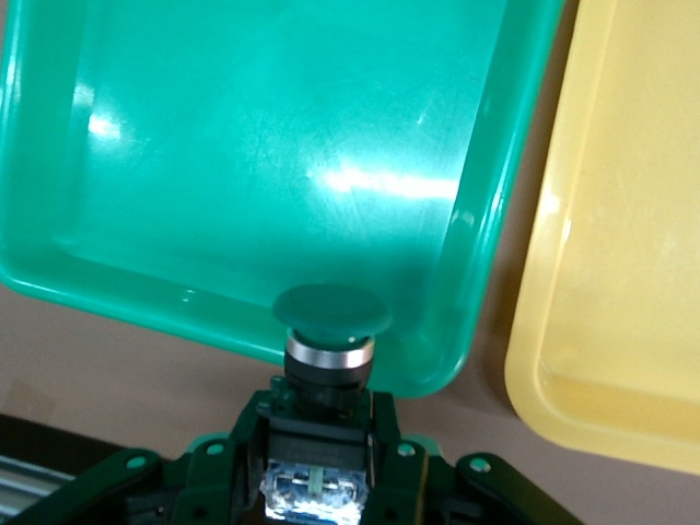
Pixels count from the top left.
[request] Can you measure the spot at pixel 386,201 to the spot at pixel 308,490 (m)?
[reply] ~0.136 m
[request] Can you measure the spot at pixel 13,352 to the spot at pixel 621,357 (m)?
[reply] ~0.337 m
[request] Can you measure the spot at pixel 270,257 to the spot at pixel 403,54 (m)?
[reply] ~0.123 m
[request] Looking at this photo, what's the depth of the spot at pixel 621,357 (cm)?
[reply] I'd say 21.1 cm.
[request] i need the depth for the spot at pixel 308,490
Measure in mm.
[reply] Roughly 137 mm.
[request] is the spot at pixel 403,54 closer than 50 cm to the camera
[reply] yes
